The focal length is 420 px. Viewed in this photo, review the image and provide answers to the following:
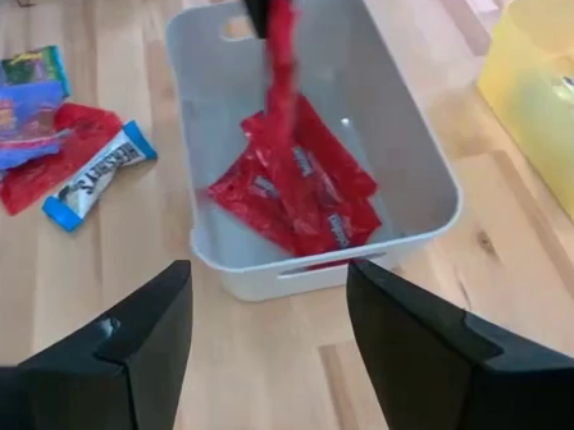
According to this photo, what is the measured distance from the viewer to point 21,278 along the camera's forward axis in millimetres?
268

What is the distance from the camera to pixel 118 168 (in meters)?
0.31

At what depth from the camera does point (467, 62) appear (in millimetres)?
372

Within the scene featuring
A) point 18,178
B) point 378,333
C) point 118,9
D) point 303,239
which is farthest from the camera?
point 118,9

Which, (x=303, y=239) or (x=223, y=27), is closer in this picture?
(x=303, y=239)

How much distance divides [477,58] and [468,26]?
4.1 cm

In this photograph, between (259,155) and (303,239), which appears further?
(259,155)

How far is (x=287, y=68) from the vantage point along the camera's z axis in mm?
215

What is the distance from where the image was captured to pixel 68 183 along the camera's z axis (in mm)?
287

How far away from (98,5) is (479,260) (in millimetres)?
414

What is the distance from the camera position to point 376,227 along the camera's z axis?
28.3cm

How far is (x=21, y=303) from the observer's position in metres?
0.26

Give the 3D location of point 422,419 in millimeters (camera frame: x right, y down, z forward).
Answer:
(24, 37, 78)

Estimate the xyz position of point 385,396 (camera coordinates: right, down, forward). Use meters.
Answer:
(0.020, 0.038, 0.091)

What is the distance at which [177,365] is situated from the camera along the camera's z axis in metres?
0.08

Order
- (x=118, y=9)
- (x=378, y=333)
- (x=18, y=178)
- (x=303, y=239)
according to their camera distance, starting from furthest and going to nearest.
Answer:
(x=118, y=9), (x=18, y=178), (x=303, y=239), (x=378, y=333)

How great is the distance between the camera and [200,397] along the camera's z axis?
0.24m

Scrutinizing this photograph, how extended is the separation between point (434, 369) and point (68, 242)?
0.28m

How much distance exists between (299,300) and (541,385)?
22.2cm

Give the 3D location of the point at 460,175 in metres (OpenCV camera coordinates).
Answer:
(0.125, -0.029, 0.319)

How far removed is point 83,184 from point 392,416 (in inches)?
10.38
